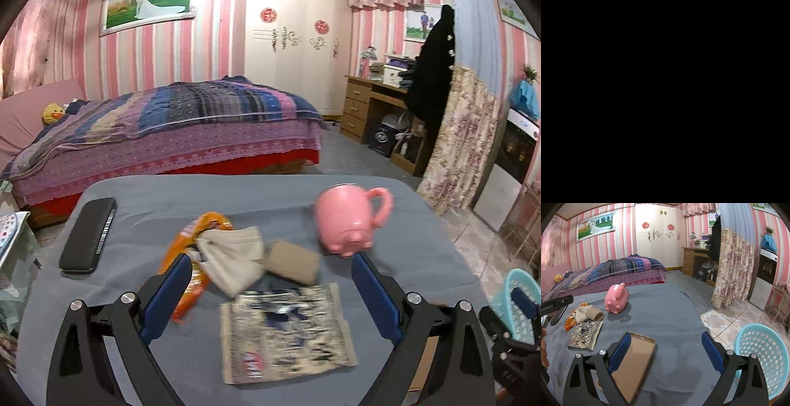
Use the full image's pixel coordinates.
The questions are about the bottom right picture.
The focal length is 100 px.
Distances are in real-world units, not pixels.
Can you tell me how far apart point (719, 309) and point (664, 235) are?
7.892ft

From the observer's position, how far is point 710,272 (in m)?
1.766

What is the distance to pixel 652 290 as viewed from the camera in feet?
1.260

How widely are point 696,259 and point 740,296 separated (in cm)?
133.6

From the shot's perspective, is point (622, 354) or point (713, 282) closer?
point (622, 354)

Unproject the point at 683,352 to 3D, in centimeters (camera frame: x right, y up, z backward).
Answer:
(3.4, -9.2, -17.0)

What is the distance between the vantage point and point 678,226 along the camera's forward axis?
2.170m

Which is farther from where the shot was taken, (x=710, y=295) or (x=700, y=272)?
(x=700, y=272)

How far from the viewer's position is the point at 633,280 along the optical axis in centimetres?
112.2

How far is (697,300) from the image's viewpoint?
1.299m

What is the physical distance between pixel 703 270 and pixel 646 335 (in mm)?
2114

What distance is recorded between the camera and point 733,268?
80.6cm

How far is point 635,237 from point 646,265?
5.810ft

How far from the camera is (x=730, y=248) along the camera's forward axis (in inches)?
25.60

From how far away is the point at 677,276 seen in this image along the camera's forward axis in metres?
2.272

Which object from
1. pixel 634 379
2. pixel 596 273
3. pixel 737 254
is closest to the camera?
pixel 634 379

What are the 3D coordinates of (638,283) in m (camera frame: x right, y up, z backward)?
(-0.350, 0.278, -1.170)

